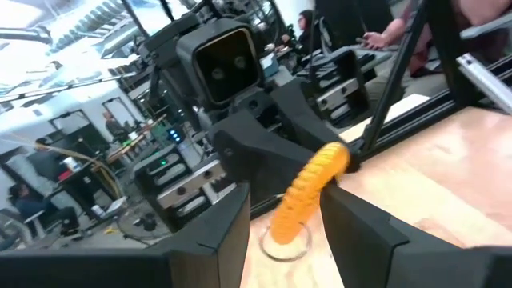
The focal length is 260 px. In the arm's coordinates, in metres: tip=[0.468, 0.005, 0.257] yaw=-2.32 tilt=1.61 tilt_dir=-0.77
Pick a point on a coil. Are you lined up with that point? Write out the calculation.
Coil: pixel (308, 192)
Going straight down, the gripper lands: below the image
Offset right in the image ≈ 0.010 m
Offset up in the image ≈ -0.009 m, after correcting for the viewing angle (in raw pixels, the point is above the landing spot)
Image right, in the arm's axes = (cos(yaw), sin(yaw)) = (cos(-2.32), sin(-2.32)) = (-0.681, -0.732)
Image up, in the arm's axes = (-sin(yaw), cos(yaw)) = (0.732, -0.681)
Move = offset right · image right + offset up · image up = 0.010 · (-0.681, -0.732) + (-0.009) · (0.732, -0.681) = (-0.013, -0.001) m
Target = tip + move = (0.468, 0.005) + (-0.013, -0.001) = (0.455, 0.004) m
Length of the move = √((-0.013)² + (-0.001)²) = 0.013 m
Lined up (within 0.02 m)? 0.013 < 0.02, so yes
